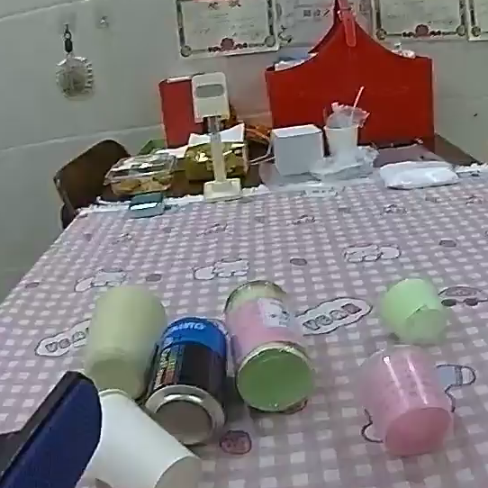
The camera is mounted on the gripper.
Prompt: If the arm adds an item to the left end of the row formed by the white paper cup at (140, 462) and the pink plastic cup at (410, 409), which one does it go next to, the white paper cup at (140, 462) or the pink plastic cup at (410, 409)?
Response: The white paper cup.

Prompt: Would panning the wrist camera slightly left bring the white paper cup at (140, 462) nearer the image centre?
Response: Yes.

